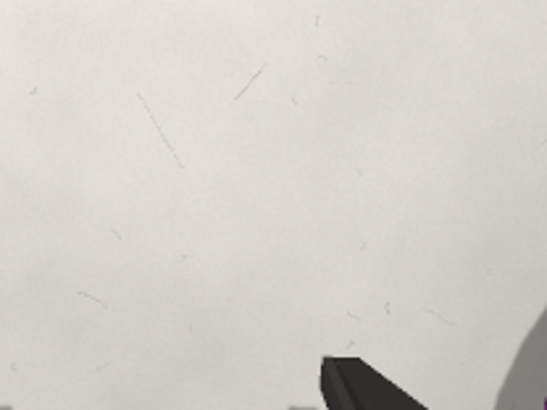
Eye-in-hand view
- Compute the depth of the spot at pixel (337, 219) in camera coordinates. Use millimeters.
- ~161 millimeters
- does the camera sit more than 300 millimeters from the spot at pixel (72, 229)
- nope
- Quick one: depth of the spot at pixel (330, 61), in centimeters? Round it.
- ~16 centimeters
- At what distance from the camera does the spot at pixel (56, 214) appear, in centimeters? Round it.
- ~15 centimeters
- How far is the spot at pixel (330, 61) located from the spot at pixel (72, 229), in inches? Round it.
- ~3 inches
